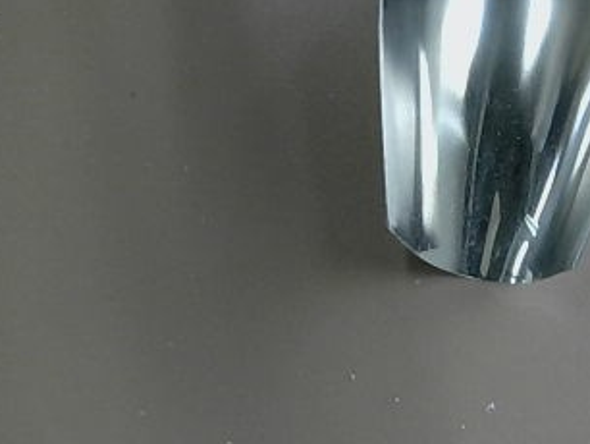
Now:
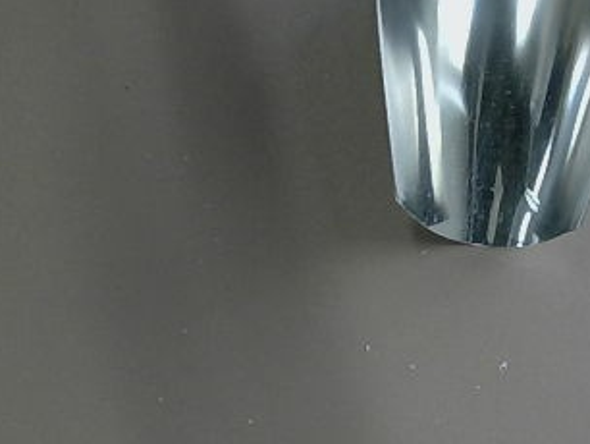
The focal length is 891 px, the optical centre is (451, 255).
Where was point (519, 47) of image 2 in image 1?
[525, 76]
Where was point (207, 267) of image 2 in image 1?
[196, 280]
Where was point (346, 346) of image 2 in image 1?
[330, 372]
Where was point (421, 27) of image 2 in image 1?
[423, 50]
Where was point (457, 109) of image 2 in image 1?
[457, 135]
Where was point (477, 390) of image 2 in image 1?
[461, 430]
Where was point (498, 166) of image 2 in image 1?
[496, 198]
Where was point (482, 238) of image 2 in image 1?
[476, 271]
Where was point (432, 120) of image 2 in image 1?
[429, 145]
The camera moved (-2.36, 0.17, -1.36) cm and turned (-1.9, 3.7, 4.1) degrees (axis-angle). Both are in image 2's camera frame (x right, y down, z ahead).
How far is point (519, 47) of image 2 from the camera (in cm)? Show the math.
In image 1: (525, 76)
Lens distortion: small
With the camera's turn undone = (525, 76) rotated by (1.9, -3.7, -4.1) degrees = (454, 43)
Disparity in x = 454 - 519 = -65 px
Pixels from centre = 454 - 451 = 3 px
Depth = (focal length * move right - pixels from centre * move ahead) / disparity = (891 * (-2.36) - 3 * (-1.36)) / (-65) = (-2102.76 - (-4.08)) / (-65) = -2098.68 / (-65) = 32.3 cm
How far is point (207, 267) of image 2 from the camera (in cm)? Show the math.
In image 1: (196, 280)
Lens distortion: small
With the camera's turn undone = (196, 280) rotated by (1.9, -3.7, -4.1) degrees = (134, 271)
Disparity in x = 134 - 207 = -73 px
Pixels from centre = 134 - 451 = -317 px
Depth = (focal length * move right - pixels from centre * move ahead) / disparity = (891 * (-2.36) - (-317) * (-1.36)) / (-73) = (-2102.76 - 431.12) / (-73) = -2533.88 / (-73) = 34.7 cm
